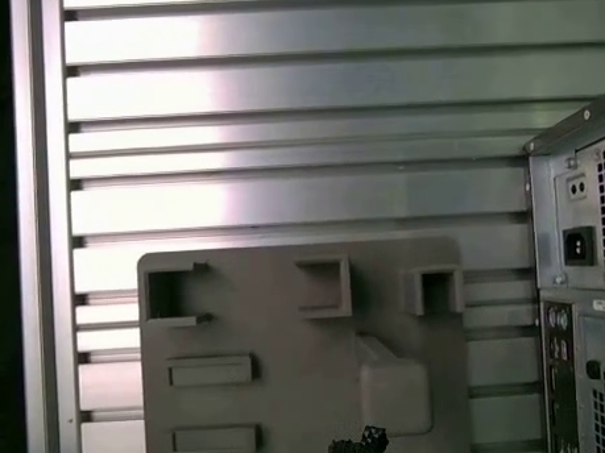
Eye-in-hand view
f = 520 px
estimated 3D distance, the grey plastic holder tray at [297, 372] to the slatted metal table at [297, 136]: 0.161 m
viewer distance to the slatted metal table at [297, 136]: 0.367 m
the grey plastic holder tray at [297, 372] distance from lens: 0.345 m
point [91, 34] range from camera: 0.376 m
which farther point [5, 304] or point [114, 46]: point [5, 304]
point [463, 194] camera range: 0.361 m
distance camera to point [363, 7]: 0.374 m
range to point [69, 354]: 0.355 m
